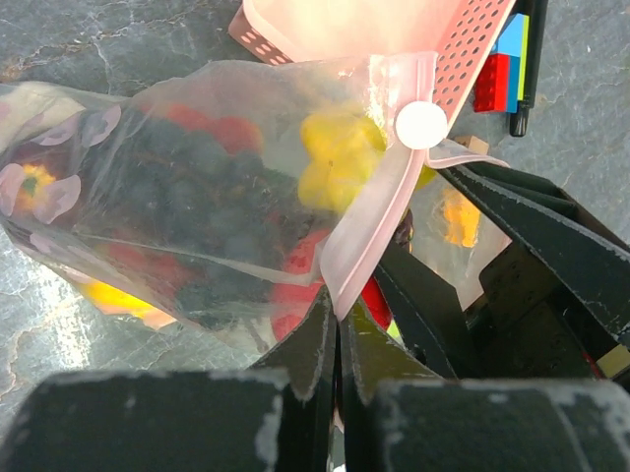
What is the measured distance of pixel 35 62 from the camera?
32.3 centimetres

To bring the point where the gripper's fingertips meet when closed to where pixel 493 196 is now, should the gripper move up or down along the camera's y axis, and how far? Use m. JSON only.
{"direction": "up", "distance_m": 0.034}

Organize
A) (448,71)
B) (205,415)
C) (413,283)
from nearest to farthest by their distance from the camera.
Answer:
(205,415)
(413,283)
(448,71)

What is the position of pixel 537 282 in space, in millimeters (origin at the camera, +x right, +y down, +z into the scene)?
(96, 20, 176)

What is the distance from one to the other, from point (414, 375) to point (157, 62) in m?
0.358

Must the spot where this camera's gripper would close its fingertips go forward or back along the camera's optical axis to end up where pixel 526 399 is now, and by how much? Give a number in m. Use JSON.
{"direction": "back", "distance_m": 0.118}

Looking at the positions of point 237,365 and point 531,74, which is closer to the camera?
point 237,365

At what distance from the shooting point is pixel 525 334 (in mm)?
166

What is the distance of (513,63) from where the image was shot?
481 millimetres

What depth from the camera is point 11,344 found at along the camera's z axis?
344mm

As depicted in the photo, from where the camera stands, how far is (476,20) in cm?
42.9

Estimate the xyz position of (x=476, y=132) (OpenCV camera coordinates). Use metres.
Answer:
(0.201, -0.129, 0.514)

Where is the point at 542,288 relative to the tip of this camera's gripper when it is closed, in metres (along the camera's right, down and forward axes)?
(0.087, 0.003, 0.023)

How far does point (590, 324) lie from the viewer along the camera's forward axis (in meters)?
0.152

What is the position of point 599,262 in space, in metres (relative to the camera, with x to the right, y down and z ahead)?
(0.092, 0.008, 0.131)

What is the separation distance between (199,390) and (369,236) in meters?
0.106

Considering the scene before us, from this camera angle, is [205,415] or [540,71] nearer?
[205,415]

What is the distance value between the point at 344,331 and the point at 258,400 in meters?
0.068

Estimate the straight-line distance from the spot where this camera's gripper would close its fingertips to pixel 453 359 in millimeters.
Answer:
57

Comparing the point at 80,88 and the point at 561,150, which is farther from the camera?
the point at 561,150

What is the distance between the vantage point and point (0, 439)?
13.81 inches

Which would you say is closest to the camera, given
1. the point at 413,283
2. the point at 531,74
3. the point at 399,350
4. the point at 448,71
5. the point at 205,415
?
the point at 205,415

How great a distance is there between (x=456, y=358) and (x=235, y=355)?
299mm

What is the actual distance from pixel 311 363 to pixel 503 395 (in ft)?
0.173

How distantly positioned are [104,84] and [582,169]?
633 mm

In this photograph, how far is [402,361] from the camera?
0.081m

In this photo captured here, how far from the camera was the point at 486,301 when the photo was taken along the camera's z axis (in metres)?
0.212
